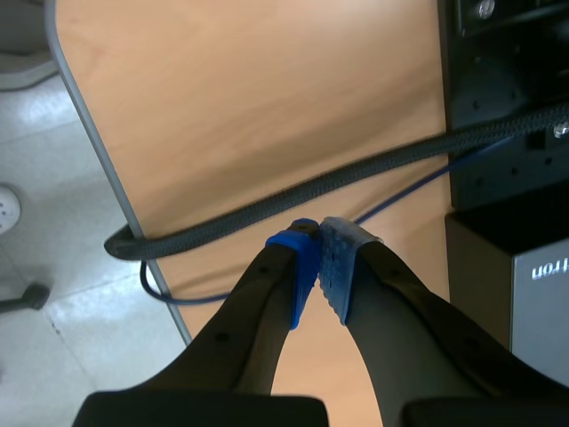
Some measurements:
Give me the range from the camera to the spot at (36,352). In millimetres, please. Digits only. 1089
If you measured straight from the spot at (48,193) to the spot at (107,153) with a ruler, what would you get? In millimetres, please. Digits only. 872
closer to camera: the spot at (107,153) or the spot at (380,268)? spot at (380,268)
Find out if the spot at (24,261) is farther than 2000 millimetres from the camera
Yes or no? No
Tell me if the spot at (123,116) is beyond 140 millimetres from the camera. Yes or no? Yes
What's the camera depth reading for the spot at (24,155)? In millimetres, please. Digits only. 890
